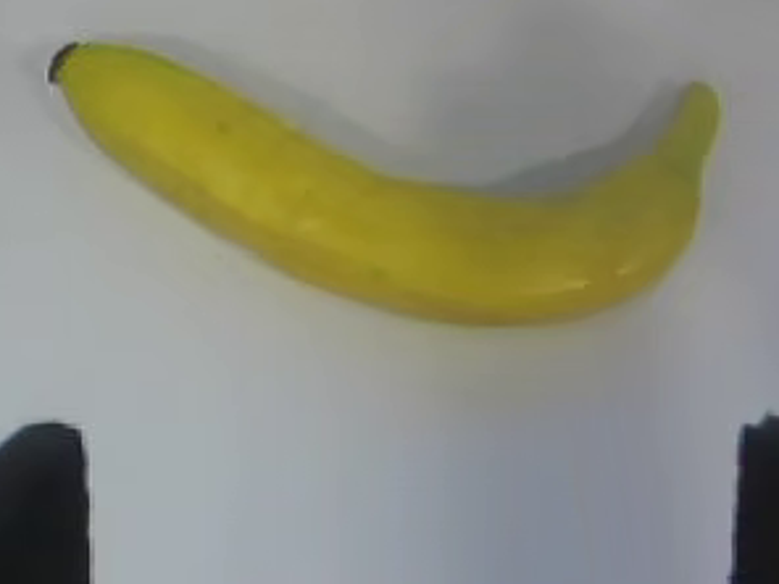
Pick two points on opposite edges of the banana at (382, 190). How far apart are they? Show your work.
Real span ≈ 16.1 cm
Edge pixels: (136, 174), (698, 212)
Span in pixels = sqrt((698 - 136)^2 + (212 - 174)^2) = 563 px
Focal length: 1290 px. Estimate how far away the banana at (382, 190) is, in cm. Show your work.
Distance from the camera = focal length * real span / span in pixels = 1290 * 16.1 / 563 = 36.9 cm
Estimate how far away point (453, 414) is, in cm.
37.5
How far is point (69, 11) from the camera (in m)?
0.390
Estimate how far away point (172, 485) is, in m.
0.360
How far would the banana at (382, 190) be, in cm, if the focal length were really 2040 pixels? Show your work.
Distance from the camera = focal length * real span / span in pixels = 2040 * 16.1 / 563 = 58.3 cm
